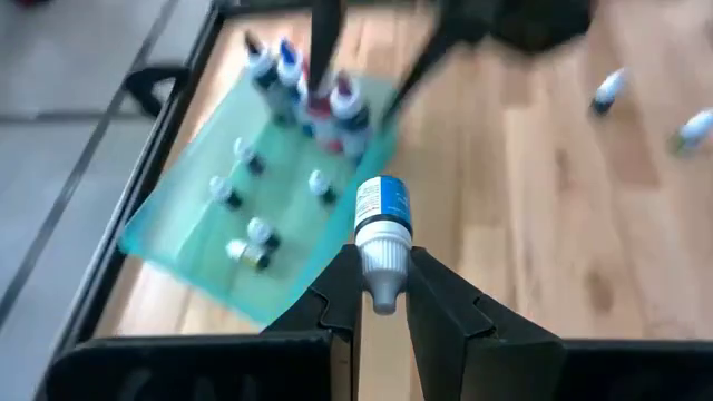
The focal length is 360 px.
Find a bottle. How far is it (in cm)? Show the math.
Position in the image: (382, 221)
Edges: (357, 245), (411, 245)
Size in pixels = 411 - 357 = 54 px
True size ≈ 1.6 cm
Distance from the camera = focal length · true size / size in pixels = 360 · 1.6 / 54 = 10.7 cm
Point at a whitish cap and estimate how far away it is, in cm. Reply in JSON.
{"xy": [259, 228], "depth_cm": 34.2}
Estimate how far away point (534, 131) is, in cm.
38.6
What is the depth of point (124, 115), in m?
1.89
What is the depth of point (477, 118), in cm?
40.9
